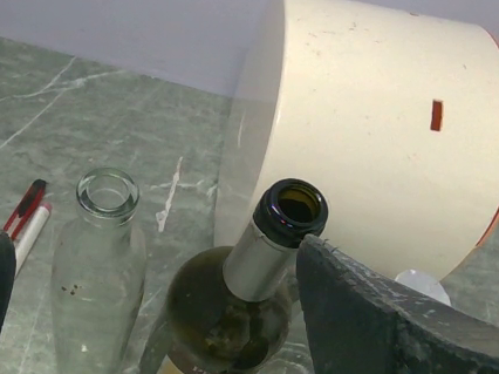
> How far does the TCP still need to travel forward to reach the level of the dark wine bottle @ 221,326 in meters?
0.031
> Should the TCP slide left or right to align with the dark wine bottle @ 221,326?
right
